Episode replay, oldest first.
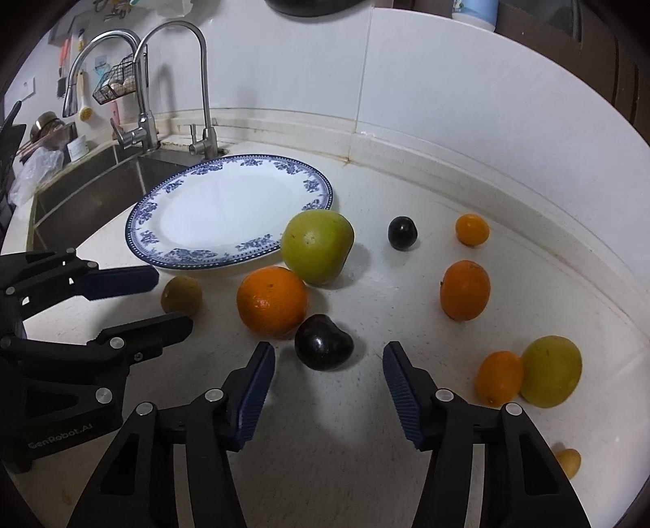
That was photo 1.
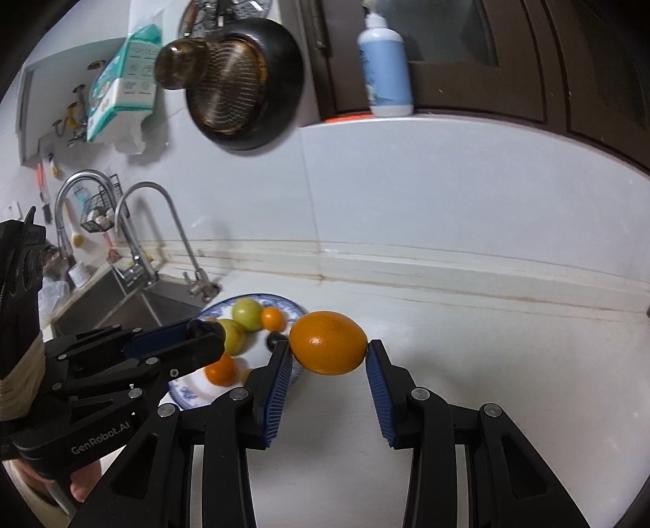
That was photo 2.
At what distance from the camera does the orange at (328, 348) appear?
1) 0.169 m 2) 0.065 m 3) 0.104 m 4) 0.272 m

3

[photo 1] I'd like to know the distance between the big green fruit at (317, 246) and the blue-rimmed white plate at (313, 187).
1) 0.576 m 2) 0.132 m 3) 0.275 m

2

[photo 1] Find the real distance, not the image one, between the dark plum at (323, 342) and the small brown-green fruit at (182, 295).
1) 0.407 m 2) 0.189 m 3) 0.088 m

3

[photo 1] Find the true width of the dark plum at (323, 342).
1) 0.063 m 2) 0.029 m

2

